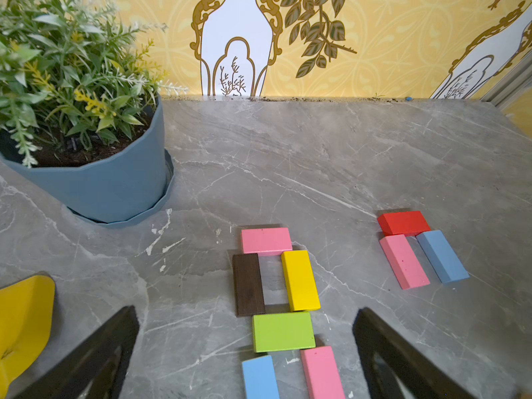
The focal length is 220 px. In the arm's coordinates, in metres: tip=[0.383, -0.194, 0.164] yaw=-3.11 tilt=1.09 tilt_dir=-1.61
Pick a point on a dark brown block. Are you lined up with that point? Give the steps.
Dark brown block: at (247, 280)
Spot straight below the gripper: (222, 342)
Offset right in the picture: about 0.025 m
Offset up in the picture: about 0.053 m
Picture right, in the arm's axes = (cos(yaw), sin(yaw)) = (cos(-3.11), sin(-3.11)) = (-1.000, -0.032)
Picture up, in the arm's axes = (-sin(yaw), cos(yaw)) = (0.032, -1.000)
Move = offset right * picture right + offset up * picture up = 0.025 * (-1.000, -0.032) + 0.053 * (0.032, -1.000) = (-0.023, -0.054) m
Goal = tip + move = (0.383, -0.194) + (-0.023, -0.054) = (0.360, -0.248) m
Length of the move = sqrt((-0.023)^2 + (-0.054)^2) = 0.059 m
Lined up (within 0.02 m)? 0.059 >= 0.02, so no
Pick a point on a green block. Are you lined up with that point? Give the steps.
Green block: at (283, 331)
Spot straight below the gripper: (222, 342)
Offset right in the picture: about 0.059 m
Offset up in the picture: about 0.008 m
Picture right, in the arm's axes = (cos(yaw), sin(yaw)) = (cos(-3.11), sin(-3.11)) = (-1.000, -0.032)
Picture up, in the arm's axes = (-sin(yaw), cos(yaw)) = (0.032, -1.000)
Move = offset right * picture right + offset up * picture up = 0.059 * (-1.000, -0.032) + 0.008 * (0.032, -1.000) = (-0.059, -0.010) m
Goal = tip + move = (0.383, -0.194) + (-0.059, -0.010) = (0.324, -0.204) m
Length of the move = sqrt((-0.059)^2 + (-0.010)^2) = 0.060 m
Lined up (within 0.02 m)? 0.060 >= 0.02, so no
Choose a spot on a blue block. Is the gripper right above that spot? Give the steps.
Blue block: at (444, 261)
Spot straight below the gripper: (222, 342)
Offset right in the picture: about 0.274 m
Offset up in the picture: about 0.079 m
Picture right, in the arm's axes = (cos(yaw), sin(yaw)) = (cos(-3.11), sin(-3.11)) = (-1.000, -0.032)
Picture up, in the arm's axes = (-sin(yaw), cos(yaw)) = (0.032, -1.000)
Move = offset right * picture right + offset up * picture up = 0.274 * (-1.000, -0.032) + 0.079 * (0.032, -1.000) = (-0.271, -0.088) m
Goal = tip + move = (0.383, -0.194) + (-0.271, -0.088) = (0.112, -0.282) m
Length of the move = sqrt((-0.271)^2 + (-0.088)^2) = 0.285 m
Lined up (within 0.02 m)? 0.285 >= 0.02, so no
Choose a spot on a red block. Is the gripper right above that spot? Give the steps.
Red block: at (407, 223)
Spot straight below the gripper: (222, 342)
Offset right in the picture: about 0.247 m
Offset up in the picture: about 0.128 m
Picture right, in the arm's axes = (cos(yaw), sin(yaw)) = (cos(-3.11), sin(-3.11)) = (-1.000, -0.032)
Picture up, in the arm's axes = (-sin(yaw), cos(yaw)) = (0.032, -1.000)
Move = offset right * picture right + offset up * picture up = 0.247 * (-1.000, -0.032) + 0.128 * (0.032, -1.000) = (-0.243, -0.136) m
Goal = tip + move = (0.383, -0.194) + (-0.243, -0.136) = (0.140, -0.330) m
Length of the move = sqrt((-0.243)^2 + (-0.136)^2) = 0.278 m
Lined up (within 0.02 m)? 0.278 >= 0.02, so no
